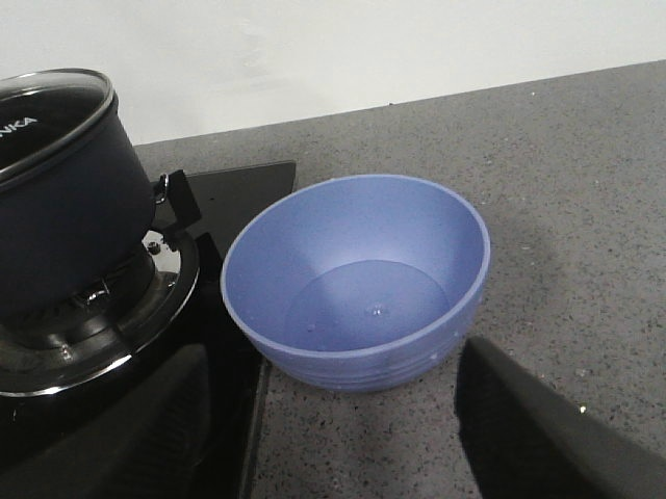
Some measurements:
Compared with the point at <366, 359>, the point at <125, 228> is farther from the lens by 3.4 in.
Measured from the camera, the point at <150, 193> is 13.6 in away.
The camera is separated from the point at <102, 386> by 13.0 in.
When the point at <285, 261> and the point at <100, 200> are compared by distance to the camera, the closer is the point at <100, 200>.
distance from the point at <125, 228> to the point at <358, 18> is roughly 13.6 in
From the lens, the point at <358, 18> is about 20.9 in away.
